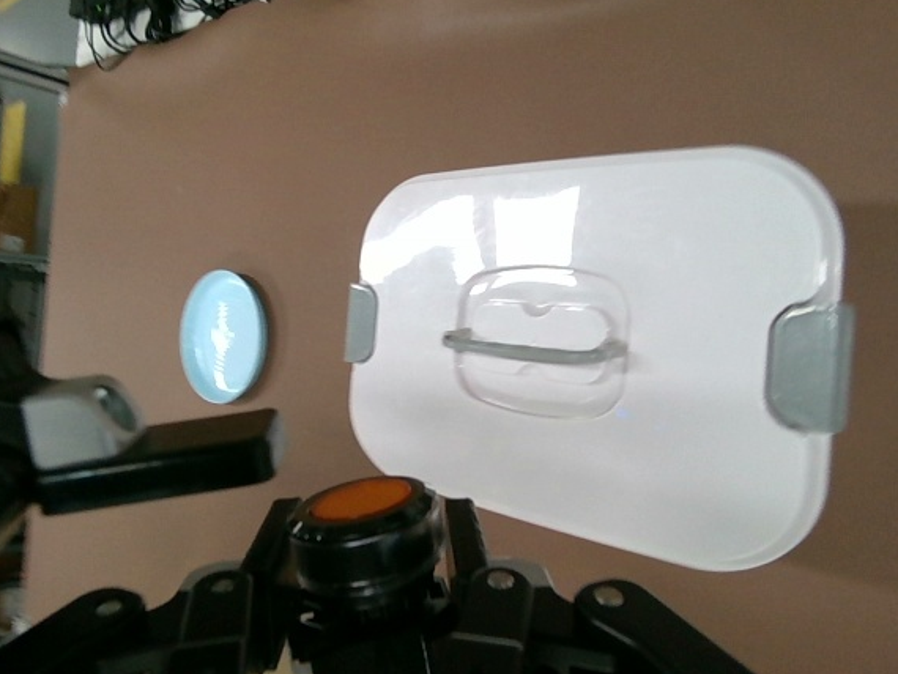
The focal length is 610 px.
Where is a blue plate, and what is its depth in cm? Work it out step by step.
Pixel: (222, 336)
Endpoints: (223, 271), (223, 402)
Apparent size = 402 - 271 = 131 px
True size: about 18.0 cm
Distance from the camera = focal length * true size / apparent size = 610 * 18.0 / 131 = 83.8 cm
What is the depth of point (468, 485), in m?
0.427
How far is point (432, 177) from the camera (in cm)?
46.1
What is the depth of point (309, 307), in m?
0.759
